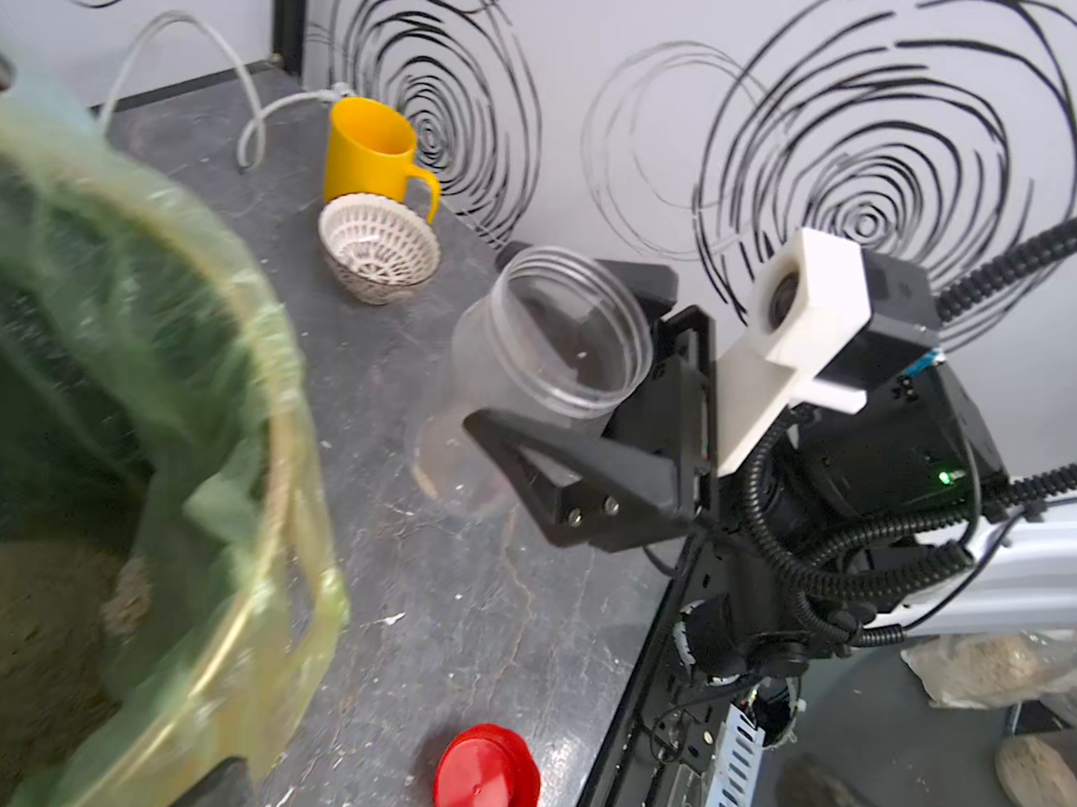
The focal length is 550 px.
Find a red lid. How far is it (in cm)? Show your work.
Position in the image: (485, 782)
Edges: (435, 780), (537, 800)
Apparent size = √((537 - 435)² + (800 - 780)²) = 104 px
Real size ≈ 7.1 cm
Distance = focal length · real size / apparent size = 550 · 7.1 / 104 = 37.5 cm
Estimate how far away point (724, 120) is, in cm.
53.2
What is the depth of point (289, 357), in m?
0.178
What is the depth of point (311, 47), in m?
0.710
